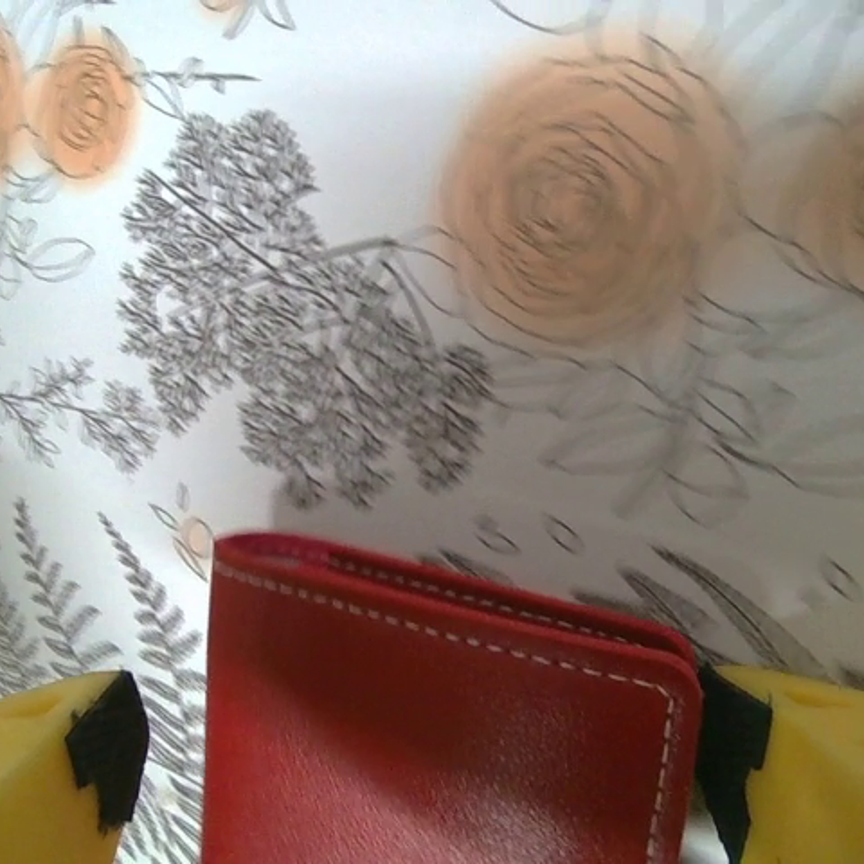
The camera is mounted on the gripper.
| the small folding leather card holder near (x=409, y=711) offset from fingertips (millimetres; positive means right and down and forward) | [-2, +3, +0] |
